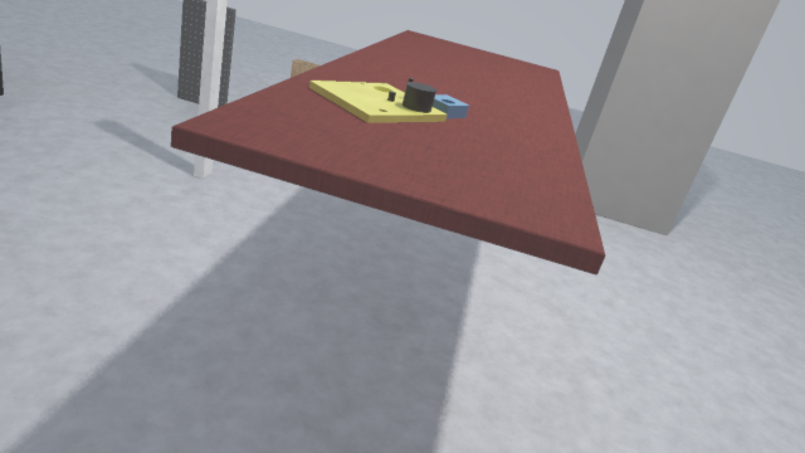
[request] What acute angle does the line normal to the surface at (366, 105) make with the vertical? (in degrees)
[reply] 1
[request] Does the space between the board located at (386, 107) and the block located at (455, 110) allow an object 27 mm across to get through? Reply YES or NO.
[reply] NO
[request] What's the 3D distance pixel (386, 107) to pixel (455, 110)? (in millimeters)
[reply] 151
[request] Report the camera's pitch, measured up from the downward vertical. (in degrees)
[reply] 65
